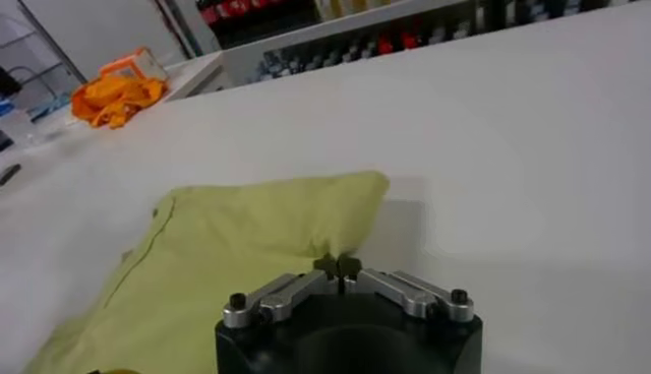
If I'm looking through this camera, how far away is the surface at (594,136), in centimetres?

It's roughly 26.0 centimetres from the lens.

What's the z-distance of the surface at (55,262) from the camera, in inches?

Maybe 16.1 inches.

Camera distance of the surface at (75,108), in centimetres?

The surface at (75,108) sits about 82.4 centimetres away.

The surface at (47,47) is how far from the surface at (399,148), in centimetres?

Somewhere around 300.7 centimetres.

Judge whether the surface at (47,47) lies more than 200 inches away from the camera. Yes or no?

No

